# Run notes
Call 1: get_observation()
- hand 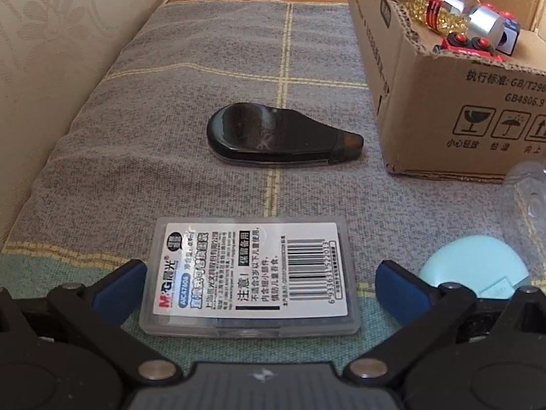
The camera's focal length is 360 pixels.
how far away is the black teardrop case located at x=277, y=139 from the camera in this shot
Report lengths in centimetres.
~19.8 cm
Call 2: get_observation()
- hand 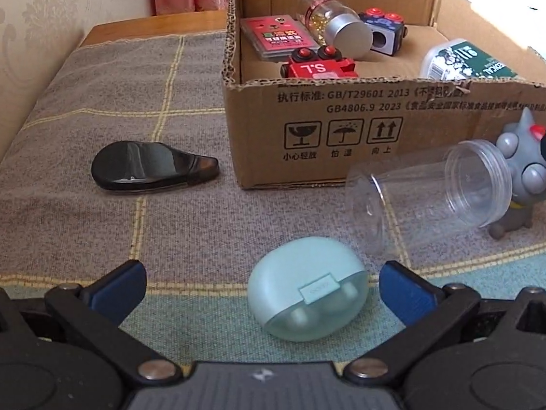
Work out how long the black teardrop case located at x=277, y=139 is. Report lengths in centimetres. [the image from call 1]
~8.9 cm
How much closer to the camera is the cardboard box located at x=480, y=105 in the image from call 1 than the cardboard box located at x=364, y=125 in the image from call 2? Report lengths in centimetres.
4.7 cm
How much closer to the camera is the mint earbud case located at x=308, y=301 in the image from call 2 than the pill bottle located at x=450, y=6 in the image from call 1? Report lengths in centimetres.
9.6 cm
